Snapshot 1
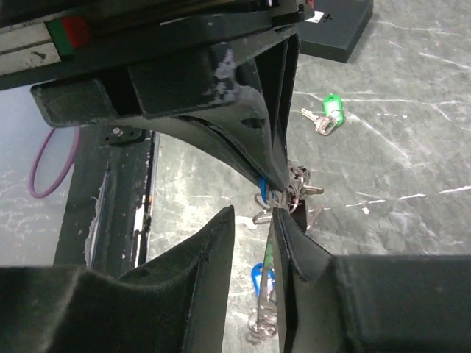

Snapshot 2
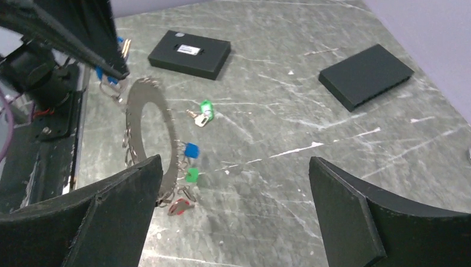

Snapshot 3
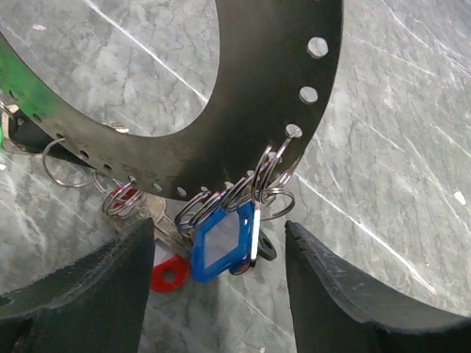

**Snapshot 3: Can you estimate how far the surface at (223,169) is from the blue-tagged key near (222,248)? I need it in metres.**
Approximately 0.028 meters.

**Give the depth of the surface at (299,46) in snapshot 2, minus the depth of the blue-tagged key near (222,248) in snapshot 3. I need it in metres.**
0.456 meters.

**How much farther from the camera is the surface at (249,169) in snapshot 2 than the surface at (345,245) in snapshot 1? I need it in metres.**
0.121 meters.

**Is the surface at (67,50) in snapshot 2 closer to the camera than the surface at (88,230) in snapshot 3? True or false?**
False.

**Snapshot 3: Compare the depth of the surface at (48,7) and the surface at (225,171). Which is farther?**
The surface at (48,7).

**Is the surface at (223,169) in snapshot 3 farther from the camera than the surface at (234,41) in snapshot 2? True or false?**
False.

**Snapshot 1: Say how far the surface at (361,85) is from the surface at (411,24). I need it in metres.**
Approximately 0.125 meters.

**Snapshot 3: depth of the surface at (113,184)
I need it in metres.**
Approximately 0.178 meters.

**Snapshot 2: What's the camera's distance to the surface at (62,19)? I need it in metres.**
Approximately 0.175 meters.

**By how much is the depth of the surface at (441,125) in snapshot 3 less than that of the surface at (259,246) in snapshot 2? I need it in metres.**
0.068 meters.

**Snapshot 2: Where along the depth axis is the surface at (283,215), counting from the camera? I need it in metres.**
Approximately 0.396 meters.

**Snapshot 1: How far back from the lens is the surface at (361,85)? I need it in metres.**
Approximately 0.398 meters.

